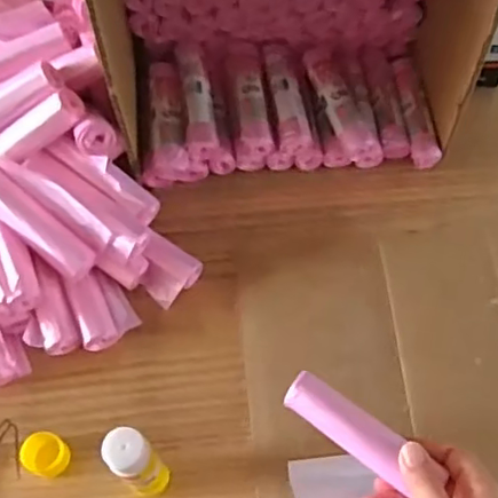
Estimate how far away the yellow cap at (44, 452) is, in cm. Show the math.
Edges: (18, 454), (71, 454)
Real size ≈ 4.0 cm
Apparent size = 71 - 18 = 53 px
Focal length ≈ 690 px
Depth = focal length · real size / apparent size = 690 · 4.0 / 53 = 52.1 cm
